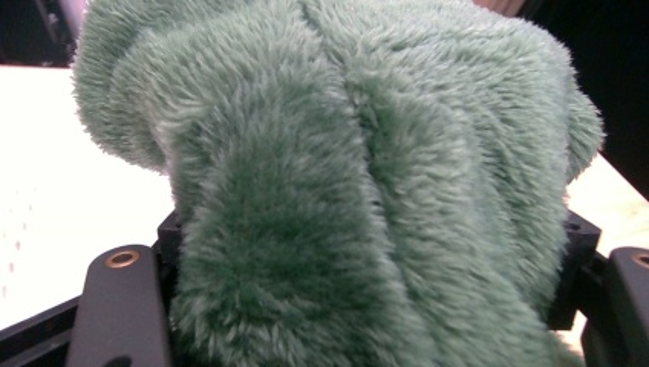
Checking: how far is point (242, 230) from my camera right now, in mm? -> 63 mm
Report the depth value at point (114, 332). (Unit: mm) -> 55 mm
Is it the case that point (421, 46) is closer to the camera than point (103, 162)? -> yes
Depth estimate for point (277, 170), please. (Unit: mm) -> 63 mm
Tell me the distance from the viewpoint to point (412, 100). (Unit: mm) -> 63 mm
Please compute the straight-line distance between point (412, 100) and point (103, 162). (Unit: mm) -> 298 mm
